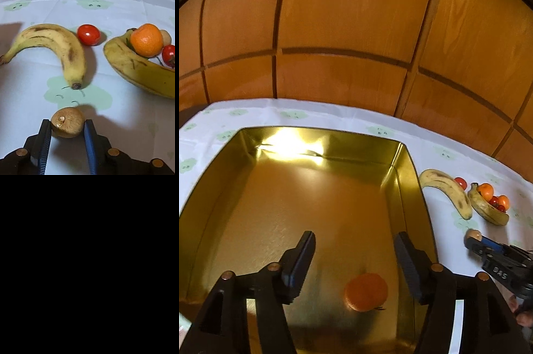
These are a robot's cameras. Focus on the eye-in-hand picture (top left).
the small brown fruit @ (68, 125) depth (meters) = 0.113
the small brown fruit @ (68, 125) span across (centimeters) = 2.7
